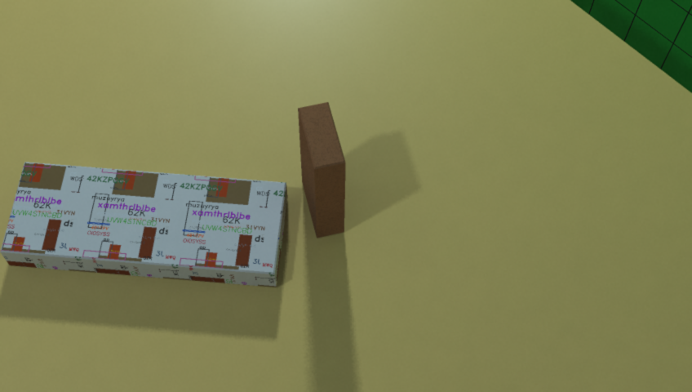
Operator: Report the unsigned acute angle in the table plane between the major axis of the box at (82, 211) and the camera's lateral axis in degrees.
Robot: 5 degrees.
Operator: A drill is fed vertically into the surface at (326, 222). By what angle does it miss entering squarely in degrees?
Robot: 90 degrees.
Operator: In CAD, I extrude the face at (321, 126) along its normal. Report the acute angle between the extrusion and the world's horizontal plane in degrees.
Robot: 90 degrees.
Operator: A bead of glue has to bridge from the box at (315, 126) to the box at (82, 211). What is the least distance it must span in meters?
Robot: 0.010 m.
